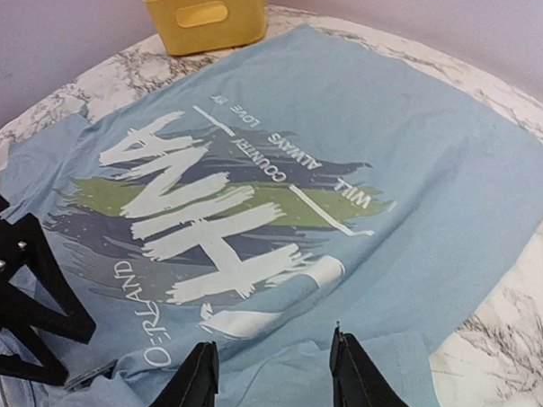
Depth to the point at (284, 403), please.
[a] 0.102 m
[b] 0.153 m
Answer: [b] 0.153 m
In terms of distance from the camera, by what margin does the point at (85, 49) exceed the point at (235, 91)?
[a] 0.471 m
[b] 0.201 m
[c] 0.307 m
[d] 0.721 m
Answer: [b] 0.201 m
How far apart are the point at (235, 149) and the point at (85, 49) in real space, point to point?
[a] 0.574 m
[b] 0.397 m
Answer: [a] 0.574 m
